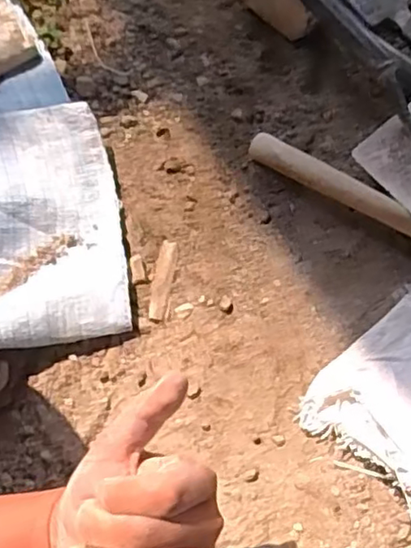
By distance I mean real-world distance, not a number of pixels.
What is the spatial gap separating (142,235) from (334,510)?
0.294 m

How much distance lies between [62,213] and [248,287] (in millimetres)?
174

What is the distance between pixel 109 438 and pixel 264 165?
319 mm

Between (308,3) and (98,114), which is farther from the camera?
(98,114)

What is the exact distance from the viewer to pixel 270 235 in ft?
1.917

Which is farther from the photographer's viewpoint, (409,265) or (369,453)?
(409,265)

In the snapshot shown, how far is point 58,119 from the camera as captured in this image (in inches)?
23.52

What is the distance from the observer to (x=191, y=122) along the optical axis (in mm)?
624

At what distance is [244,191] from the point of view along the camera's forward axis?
0.596m

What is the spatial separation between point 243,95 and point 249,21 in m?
0.077

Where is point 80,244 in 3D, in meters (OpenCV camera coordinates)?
(-0.107, -0.024, 0.582)

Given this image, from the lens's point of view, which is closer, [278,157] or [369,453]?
[369,453]

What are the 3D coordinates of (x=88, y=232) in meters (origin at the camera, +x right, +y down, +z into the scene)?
(-0.100, -0.035, 0.585)

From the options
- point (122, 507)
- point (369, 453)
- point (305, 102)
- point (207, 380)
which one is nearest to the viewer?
point (122, 507)

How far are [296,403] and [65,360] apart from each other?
0.203 m

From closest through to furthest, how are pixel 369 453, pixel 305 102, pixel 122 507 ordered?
pixel 122 507 < pixel 369 453 < pixel 305 102

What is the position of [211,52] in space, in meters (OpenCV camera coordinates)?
(0.009, -0.216, 0.640)

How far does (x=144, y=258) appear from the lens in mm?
588

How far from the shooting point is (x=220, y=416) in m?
0.544

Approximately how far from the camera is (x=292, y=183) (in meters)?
0.588

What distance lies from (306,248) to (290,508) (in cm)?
23.1

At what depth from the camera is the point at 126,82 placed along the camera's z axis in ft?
2.108

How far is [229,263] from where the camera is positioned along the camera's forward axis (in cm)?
57.9
